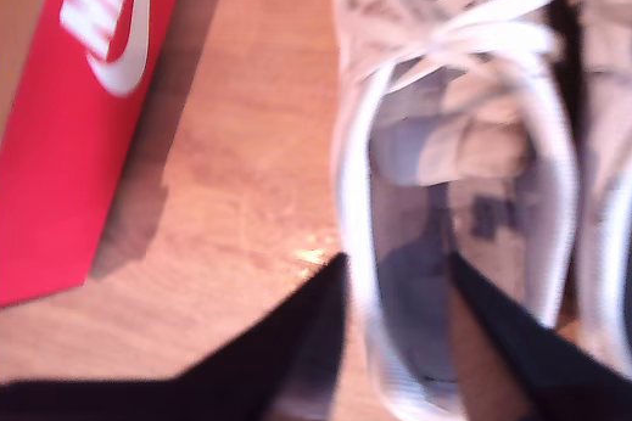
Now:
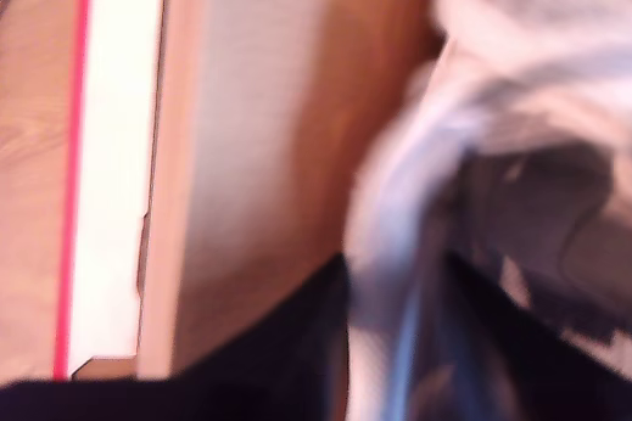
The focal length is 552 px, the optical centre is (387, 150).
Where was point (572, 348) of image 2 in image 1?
on the gripper
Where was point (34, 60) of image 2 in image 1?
out of view
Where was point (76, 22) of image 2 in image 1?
out of view
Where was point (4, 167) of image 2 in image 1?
out of view
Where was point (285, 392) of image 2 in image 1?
on the gripper
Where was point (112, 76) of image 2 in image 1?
out of view
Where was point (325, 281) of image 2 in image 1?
on the gripper
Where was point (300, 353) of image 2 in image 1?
on the gripper
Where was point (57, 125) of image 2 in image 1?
out of view
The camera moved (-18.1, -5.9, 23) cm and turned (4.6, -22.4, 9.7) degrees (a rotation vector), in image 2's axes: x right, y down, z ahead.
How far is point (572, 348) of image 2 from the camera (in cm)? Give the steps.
In image 1: it moves with the camera, so can't triangulate
Depth by eye ~ 8.8 cm
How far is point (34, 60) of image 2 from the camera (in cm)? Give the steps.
In image 1: out of view, so can't triangulate
Depth by eye ~ 41.3 cm
